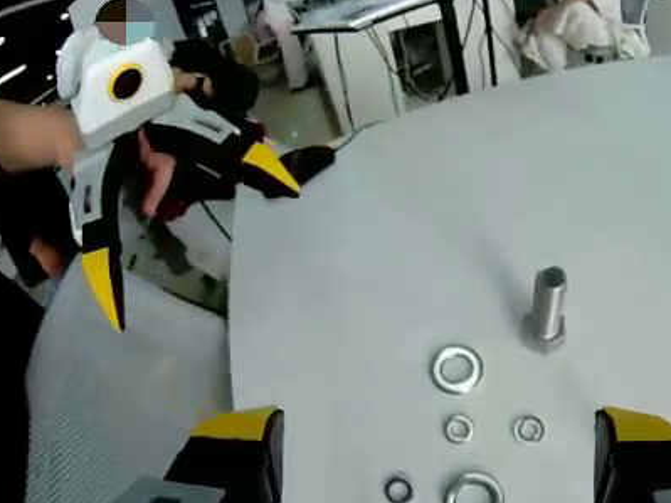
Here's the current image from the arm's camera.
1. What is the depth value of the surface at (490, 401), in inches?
7.7 in
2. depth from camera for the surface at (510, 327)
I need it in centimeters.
22.4 cm
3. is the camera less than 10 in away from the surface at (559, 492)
yes
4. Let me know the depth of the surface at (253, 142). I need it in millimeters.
239 mm
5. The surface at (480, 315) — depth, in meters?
0.240 m
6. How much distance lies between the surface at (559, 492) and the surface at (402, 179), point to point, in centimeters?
33.6 cm
